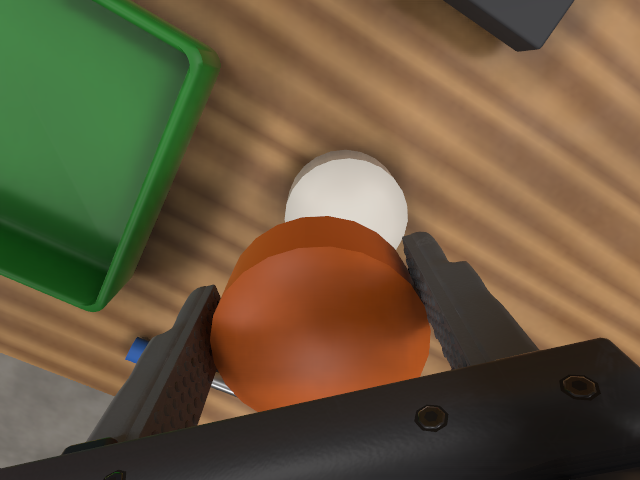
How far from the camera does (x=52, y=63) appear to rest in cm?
22.4

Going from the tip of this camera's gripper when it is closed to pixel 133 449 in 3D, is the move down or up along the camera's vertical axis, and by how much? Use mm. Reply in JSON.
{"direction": "down", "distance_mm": 19}

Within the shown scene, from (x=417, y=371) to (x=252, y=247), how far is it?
7.1 centimetres

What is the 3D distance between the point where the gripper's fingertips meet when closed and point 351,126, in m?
0.13

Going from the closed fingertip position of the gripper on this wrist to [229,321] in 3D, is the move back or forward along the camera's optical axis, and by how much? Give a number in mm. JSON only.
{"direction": "back", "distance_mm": 31}

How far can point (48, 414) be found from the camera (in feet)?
4.48

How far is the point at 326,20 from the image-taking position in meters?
0.22

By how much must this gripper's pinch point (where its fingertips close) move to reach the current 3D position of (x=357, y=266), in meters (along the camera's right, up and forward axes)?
(0.014, 0.009, -0.037)

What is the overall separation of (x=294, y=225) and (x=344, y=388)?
0.188 ft

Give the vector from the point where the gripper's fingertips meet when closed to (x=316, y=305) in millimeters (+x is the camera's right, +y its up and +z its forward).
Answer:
(2, -3, -38)

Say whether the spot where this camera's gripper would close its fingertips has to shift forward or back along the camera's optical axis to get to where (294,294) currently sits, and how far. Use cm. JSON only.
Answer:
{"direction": "back", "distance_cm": 3.9}

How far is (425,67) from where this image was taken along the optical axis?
0.758ft

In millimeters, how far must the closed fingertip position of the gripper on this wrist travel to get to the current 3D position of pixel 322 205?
79

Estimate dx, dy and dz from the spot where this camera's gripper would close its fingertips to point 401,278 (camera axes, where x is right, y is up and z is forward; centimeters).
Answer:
(2.8, 0.5, -3.2)

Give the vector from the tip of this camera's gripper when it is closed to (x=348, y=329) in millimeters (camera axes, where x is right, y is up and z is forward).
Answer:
(11, -11, -34)

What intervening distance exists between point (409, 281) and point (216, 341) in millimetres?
66

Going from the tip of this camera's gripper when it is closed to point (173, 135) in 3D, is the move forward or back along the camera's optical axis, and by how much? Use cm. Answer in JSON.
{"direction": "forward", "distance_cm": 4.7}

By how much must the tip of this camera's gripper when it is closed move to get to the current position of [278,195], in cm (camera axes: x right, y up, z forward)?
(-2.5, 4.6, 10.5)

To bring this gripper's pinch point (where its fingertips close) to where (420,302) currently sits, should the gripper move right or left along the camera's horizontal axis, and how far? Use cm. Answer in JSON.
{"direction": "right", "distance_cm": 3.5}

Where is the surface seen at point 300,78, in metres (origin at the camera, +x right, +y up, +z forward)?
(-0.011, 0.095, 0.233)
